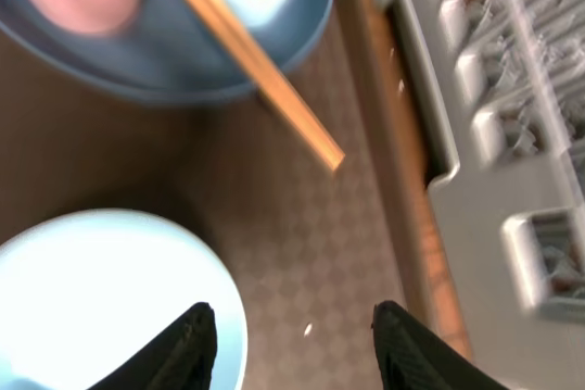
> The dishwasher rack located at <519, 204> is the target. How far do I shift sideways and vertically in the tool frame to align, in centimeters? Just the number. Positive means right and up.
[13.8, -2.6]
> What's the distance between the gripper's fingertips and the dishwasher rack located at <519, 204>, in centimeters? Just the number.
18.2
